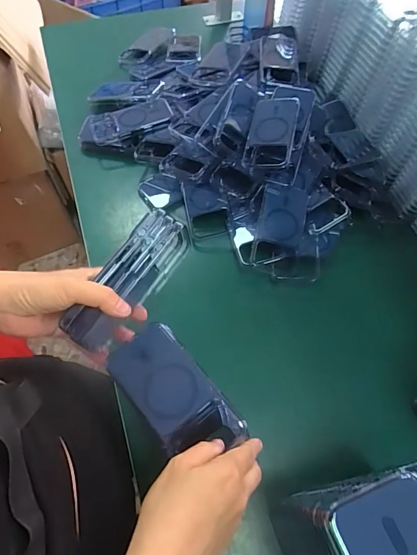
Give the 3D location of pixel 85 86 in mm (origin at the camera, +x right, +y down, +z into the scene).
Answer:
(-329, -509, 1001)

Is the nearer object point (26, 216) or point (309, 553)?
point (309, 553)

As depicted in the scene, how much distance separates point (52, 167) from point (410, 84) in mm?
991

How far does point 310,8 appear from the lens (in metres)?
0.814

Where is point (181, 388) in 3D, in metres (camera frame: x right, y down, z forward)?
(-0.027, 0.111, 0.374)

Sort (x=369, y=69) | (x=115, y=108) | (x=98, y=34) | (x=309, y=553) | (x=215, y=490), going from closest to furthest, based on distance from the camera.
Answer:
(x=215, y=490) → (x=309, y=553) → (x=369, y=69) → (x=115, y=108) → (x=98, y=34)

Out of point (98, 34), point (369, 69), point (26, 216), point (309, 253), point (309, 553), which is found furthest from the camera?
point (26, 216)

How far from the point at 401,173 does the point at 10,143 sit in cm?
94.4

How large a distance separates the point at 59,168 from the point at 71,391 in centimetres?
98.2

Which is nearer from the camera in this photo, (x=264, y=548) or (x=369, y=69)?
(x=264, y=548)

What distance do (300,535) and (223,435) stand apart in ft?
0.667

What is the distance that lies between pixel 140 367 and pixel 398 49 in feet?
2.116

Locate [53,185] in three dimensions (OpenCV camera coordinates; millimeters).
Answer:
(-501, -299, 1214)

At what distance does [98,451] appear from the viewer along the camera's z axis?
0.332m

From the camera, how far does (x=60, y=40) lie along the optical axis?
94.1cm

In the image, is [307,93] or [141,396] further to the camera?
[307,93]

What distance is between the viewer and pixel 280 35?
2.718 ft

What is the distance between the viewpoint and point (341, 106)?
73.3cm

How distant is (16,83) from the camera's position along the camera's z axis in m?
0.876

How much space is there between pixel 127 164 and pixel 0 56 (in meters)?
0.428

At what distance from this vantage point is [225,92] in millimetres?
659

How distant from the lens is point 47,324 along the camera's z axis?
0.362 m

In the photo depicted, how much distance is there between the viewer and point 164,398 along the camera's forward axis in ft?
1.216
